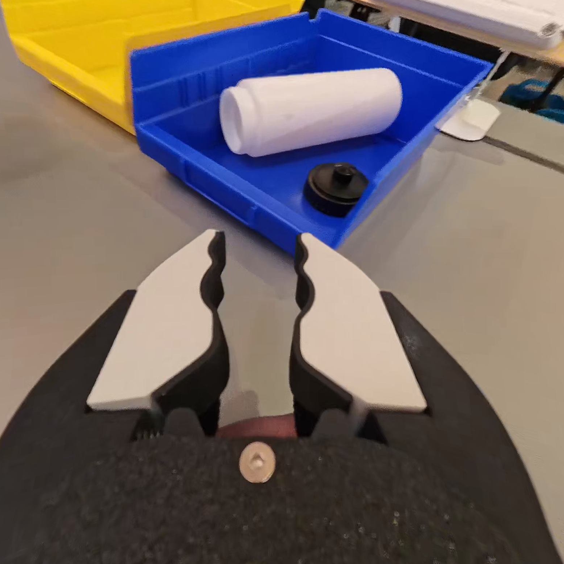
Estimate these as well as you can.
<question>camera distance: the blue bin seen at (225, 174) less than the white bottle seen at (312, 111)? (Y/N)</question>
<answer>Y</answer>
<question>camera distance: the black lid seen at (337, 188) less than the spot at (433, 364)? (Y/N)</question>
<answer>N</answer>
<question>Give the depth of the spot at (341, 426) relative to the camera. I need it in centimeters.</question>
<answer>6.1 cm</answer>
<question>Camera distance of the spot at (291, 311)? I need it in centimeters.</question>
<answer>22.1 cm</answer>
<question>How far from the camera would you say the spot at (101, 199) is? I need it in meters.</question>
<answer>0.249 m</answer>
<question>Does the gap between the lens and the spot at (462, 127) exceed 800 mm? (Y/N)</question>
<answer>N</answer>
